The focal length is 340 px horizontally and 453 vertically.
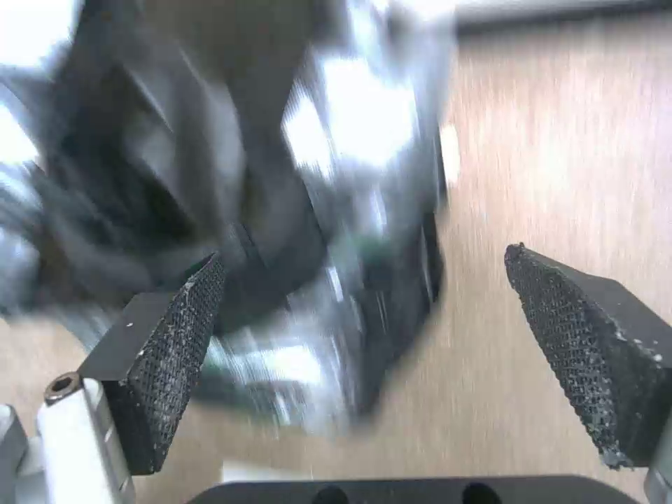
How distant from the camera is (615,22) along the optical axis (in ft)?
1.46

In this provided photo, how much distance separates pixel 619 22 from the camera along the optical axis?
446 mm

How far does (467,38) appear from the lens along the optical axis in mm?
489
